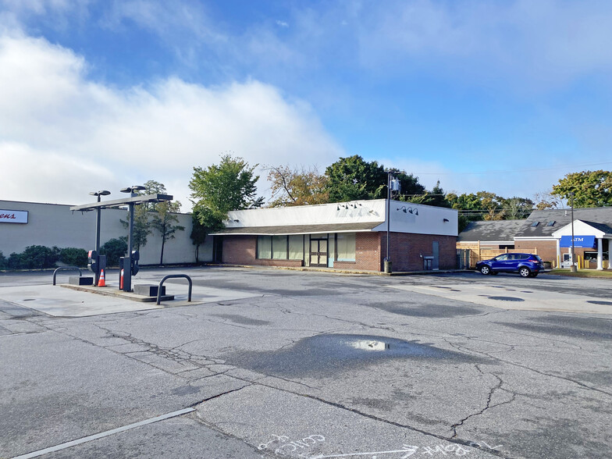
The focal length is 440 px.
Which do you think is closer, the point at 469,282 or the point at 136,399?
the point at 136,399

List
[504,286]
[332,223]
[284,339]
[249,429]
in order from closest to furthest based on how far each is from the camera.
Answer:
[249,429] → [284,339] → [504,286] → [332,223]

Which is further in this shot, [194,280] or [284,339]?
[194,280]

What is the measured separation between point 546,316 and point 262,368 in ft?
28.2

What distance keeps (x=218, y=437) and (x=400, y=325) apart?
6.59 m

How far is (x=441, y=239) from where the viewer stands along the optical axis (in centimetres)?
3578

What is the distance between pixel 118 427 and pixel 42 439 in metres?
0.66

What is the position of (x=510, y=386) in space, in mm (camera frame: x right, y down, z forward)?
(2642, 2028, 5703)

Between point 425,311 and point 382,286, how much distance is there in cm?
754

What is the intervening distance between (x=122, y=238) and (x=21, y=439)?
35.1m

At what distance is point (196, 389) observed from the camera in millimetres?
5578

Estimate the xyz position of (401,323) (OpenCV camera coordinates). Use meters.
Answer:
(2.24, 2.20, 10.37)

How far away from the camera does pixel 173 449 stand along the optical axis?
3924 millimetres

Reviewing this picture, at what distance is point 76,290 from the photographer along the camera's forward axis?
17.1m

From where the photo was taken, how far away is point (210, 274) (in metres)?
27.1

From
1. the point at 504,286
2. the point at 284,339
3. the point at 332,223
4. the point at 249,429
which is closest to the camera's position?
the point at 249,429

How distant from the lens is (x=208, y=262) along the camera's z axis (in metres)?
43.3

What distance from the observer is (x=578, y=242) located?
40844 millimetres

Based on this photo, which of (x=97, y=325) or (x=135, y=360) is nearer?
(x=135, y=360)

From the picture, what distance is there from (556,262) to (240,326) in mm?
44446

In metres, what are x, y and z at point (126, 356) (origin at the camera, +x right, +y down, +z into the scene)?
(-2.94, 2.07, 7.23)

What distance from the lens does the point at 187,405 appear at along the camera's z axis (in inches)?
197

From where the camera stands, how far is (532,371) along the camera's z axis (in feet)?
21.0
